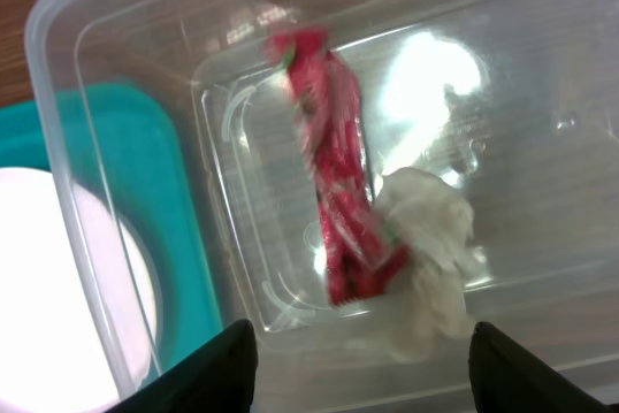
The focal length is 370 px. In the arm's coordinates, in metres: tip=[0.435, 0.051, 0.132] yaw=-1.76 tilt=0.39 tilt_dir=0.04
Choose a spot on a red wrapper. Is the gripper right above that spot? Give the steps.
Red wrapper: at (366, 252)
Going straight down, the gripper lands at: (383, 252)
Gap right in the image: about -0.010 m
Gap up in the image: about 0.000 m
Image right, in the arm's axes = (cos(yaw), sin(yaw)) = (cos(-1.76), sin(-1.76)) = (-0.188, -0.982)
Image up, in the arm's axes = (-sin(yaw), cos(yaw)) = (0.982, -0.188)
Move = gap right * image right + gap up * image up = -0.010 * (-0.188, -0.982) + 0.000 * (0.982, -0.188) = (0.002, 0.010) m
Target = tip + move = (0.435, 0.051) + (0.002, 0.010) = (0.437, 0.061) m
Length of the move = sqrt(0.002^2 + 0.010^2) = 0.010 m
Lined up (within 0.02 m)? 0.010 < 0.02, so yes
